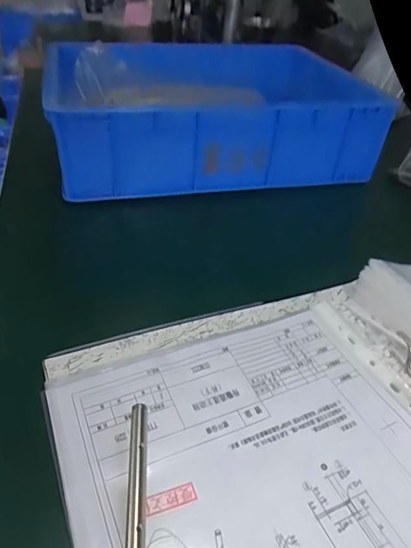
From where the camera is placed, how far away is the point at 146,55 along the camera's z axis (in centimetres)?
67.3

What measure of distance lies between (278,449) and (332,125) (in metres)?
0.38

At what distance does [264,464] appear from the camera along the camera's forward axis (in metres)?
0.26

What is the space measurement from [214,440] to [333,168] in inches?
15.47

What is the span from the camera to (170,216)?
1.748ft

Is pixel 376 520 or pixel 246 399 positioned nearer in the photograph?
pixel 376 520

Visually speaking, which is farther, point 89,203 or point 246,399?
point 89,203

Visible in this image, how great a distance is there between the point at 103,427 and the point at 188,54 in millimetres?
591

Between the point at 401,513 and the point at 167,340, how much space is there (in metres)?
0.19

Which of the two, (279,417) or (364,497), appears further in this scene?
(279,417)

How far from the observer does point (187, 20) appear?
904mm

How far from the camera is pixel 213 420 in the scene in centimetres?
28.2

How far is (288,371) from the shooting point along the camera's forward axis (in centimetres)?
31.6

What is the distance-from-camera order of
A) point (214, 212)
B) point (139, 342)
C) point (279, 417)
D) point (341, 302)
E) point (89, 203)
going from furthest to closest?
point (214, 212)
point (89, 203)
point (341, 302)
point (139, 342)
point (279, 417)

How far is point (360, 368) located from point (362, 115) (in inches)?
12.61

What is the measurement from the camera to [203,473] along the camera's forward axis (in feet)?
0.83

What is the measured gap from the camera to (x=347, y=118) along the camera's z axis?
1.640 ft

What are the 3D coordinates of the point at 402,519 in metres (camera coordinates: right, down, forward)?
(0.110, 0.137, 0.241)

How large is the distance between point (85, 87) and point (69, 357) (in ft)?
1.55

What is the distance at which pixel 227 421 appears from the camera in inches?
11.13

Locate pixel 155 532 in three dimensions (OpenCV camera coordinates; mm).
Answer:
(-26, 136, 226)

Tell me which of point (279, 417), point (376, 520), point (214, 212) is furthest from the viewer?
point (214, 212)

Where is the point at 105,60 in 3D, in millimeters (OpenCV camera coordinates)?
(-143, -307, 619)
